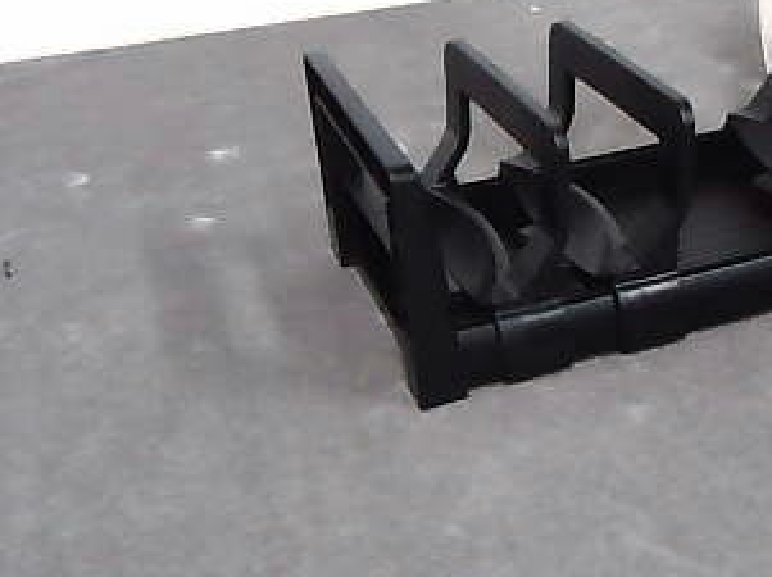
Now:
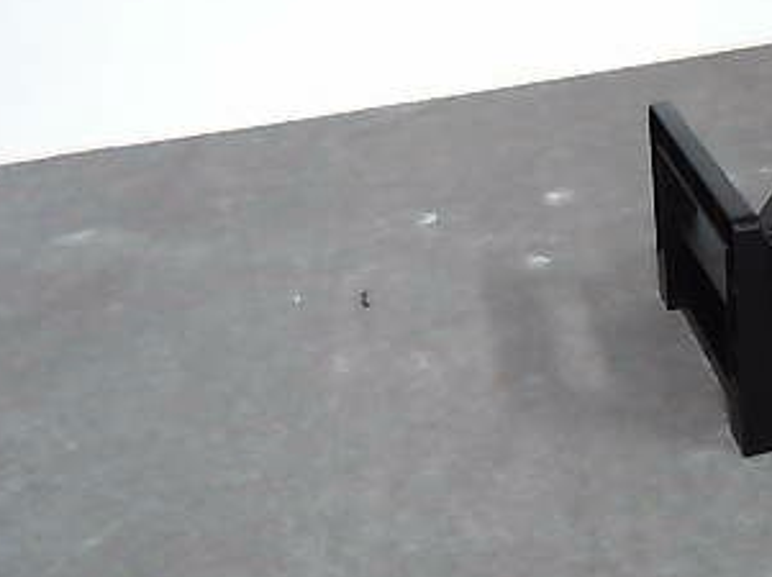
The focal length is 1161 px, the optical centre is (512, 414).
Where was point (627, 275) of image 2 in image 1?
[297, 233]
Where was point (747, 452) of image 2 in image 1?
[423, 405]
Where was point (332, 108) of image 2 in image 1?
out of view
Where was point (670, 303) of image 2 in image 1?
[343, 261]
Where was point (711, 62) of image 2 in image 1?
[377, 18]
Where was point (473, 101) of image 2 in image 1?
[126, 55]
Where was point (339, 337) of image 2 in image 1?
out of view
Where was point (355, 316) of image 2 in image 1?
out of view
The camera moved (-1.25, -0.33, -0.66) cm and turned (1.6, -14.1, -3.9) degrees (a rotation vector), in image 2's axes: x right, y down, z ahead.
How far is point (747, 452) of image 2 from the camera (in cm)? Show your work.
Same point in image 1: (423, 405)
Lens distortion: small
With the camera's turn undone = (423, 405) rotated by (-1.6, 14.1, 3.9) degrees = (710, 441)
Shift in x = 710 - 747 = -37 px
Pixels from centre = 710 - 512 = 198 px
Depth = (focal length * move right - pixels from centre * move ahead) / shift = (1161 * (-1.25) - 198 * (-0.66)) / (-37) = (-1451.25 - (-130.68)) / (-37) = -1320.57 / (-37) = 35.7 cm
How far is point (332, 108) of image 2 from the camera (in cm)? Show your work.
Same point in image 1: out of view, so can't triangulate
Estimated depth ≈ 74.4 cm
